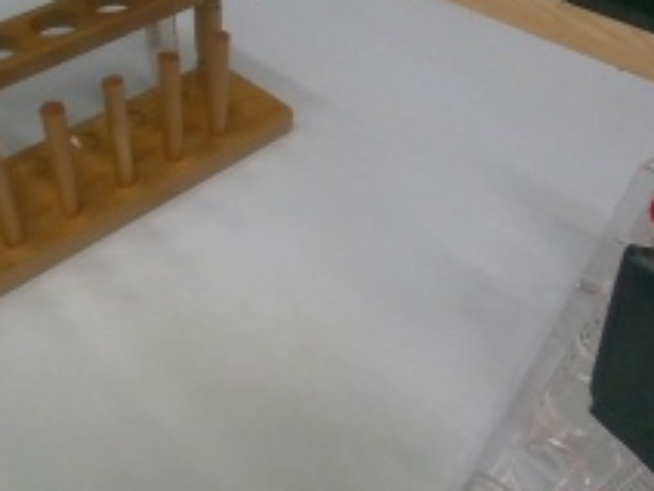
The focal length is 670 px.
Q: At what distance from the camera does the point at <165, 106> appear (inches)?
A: About 12 in
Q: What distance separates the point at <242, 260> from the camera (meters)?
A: About 0.31 m
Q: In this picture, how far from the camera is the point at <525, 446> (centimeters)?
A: About 18 cm
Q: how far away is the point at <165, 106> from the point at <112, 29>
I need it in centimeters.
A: About 4 cm
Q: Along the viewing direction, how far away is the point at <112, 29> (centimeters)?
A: About 28 cm
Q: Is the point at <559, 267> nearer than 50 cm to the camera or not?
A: Yes
